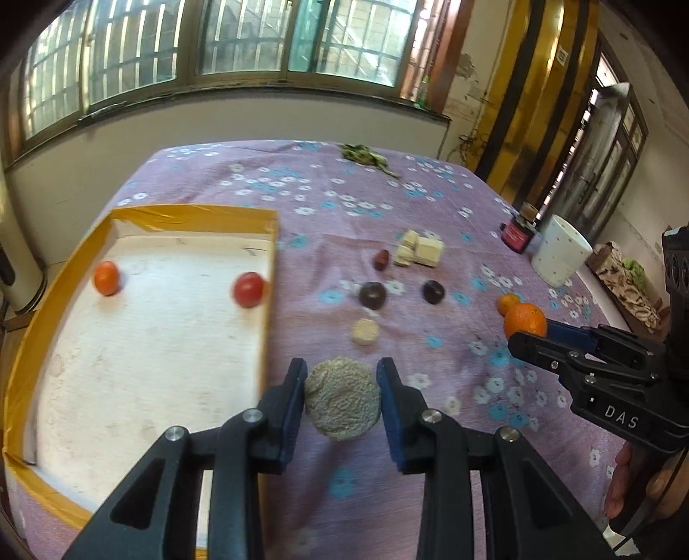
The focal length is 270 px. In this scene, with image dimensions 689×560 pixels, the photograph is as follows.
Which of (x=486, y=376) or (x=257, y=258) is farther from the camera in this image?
(x=257, y=258)

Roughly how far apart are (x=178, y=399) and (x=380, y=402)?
152 mm

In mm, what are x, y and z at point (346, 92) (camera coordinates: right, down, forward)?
(27, -958, 973)

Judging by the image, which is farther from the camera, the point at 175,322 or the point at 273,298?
the point at 273,298

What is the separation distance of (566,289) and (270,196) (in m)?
0.559

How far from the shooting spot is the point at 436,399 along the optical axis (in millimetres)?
201

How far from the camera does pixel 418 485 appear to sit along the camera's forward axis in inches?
5.91

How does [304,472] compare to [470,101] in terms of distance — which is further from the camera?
[470,101]

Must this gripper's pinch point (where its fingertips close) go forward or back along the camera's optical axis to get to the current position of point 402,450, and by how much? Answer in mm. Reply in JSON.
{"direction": "back", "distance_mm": 63}

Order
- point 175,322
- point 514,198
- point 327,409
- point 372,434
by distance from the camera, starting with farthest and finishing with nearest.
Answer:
point 514,198 → point 175,322 → point 372,434 → point 327,409

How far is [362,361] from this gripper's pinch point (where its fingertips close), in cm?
9.0

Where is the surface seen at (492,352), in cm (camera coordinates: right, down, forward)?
(16.2, 5.9, 24.3)

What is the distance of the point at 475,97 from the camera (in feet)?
3.429

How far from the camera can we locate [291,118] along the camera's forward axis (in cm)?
101.4

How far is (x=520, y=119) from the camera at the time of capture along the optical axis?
3.090ft

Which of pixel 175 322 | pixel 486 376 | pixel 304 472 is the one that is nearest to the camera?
pixel 304 472

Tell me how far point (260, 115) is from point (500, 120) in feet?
4.191

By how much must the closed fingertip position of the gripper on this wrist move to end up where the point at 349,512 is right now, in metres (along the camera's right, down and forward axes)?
(0.006, 0.109, 0.002)

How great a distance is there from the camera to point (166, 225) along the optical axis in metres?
0.262

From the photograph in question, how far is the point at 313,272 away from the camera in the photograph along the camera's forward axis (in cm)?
27.2

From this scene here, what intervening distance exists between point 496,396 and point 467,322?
0.289ft

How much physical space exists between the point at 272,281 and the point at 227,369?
0.291ft

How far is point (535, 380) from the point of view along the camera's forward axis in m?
0.228

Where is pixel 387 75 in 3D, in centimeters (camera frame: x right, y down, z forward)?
(25.5, -118.8, 103.9)

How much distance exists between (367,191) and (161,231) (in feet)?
1.093

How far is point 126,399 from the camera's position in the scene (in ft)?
0.468

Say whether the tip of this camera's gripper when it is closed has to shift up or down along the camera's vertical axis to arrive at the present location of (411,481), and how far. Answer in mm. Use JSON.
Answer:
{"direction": "down", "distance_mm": 99}
